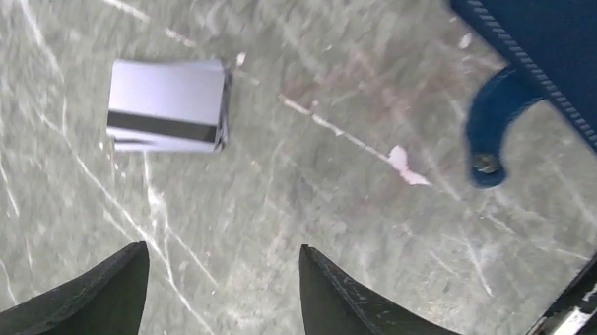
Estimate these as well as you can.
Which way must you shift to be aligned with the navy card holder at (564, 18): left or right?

right

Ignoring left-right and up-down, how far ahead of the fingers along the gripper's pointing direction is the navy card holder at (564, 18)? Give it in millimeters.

36

